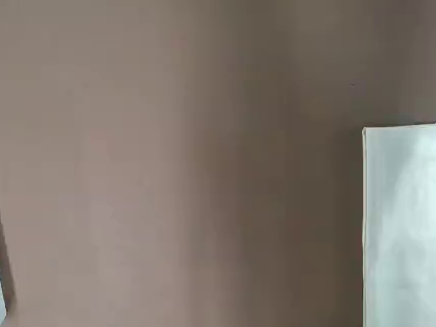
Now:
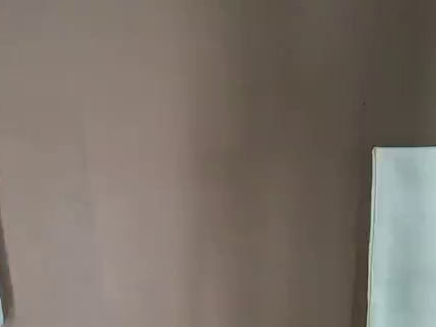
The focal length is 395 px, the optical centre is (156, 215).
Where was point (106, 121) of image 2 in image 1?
[100, 114]
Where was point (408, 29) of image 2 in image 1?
[395, 14]
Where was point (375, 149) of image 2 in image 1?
[365, 129]
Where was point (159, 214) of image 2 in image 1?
[155, 205]
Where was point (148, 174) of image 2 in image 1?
[142, 165]
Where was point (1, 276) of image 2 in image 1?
[1, 271]
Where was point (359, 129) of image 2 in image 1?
[349, 114]
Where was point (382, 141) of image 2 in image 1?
[373, 123]
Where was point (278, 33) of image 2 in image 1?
[266, 21]
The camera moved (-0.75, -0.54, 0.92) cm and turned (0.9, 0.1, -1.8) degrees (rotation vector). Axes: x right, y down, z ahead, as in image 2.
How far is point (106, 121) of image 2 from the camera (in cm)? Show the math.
Same point in image 1: (100, 114)
Lens distortion: small
Without the rotation = (100, 114) rotated by (-0.9, -0.1, 1.8) degrees = (103, 119)
Parallax in x = 103 - 106 = -3 px, too small to triangulate
Depth by eye: about 59.7 cm
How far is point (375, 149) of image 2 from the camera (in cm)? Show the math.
Same point in image 1: (365, 129)
Lens distortion: small
Without the rotation = (365, 129) rotated by (-0.9, -0.1, 1.8) degrees = (366, 142)
Parallax in x = 366 - 375 = -9 px, too small to triangulate
Depth by eye: about 59.4 cm
